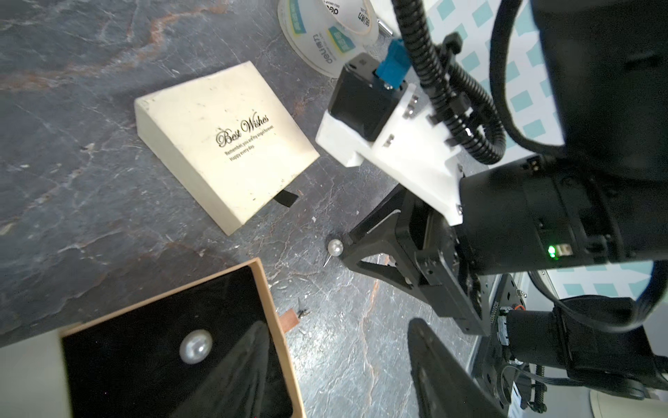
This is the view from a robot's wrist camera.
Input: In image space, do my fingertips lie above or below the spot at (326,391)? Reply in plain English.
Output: In the picture, the fingertips are above the spot at (326,391).
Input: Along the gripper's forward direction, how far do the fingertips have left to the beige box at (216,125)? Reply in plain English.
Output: The along-axis distance from the fingertips to the beige box at (216,125) works out to 80 mm.
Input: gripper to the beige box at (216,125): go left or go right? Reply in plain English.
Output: To reach the beige box at (216,125), the hand has to go left.
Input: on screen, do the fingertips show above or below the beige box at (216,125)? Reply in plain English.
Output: In the 2D image, the fingertips are below the beige box at (216,125).
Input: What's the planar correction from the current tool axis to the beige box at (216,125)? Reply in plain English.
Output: In the end effector's frame, pointing the fingers straight at the beige box at (216,125) calls for a shift of 71 mm left and 64 mm up.
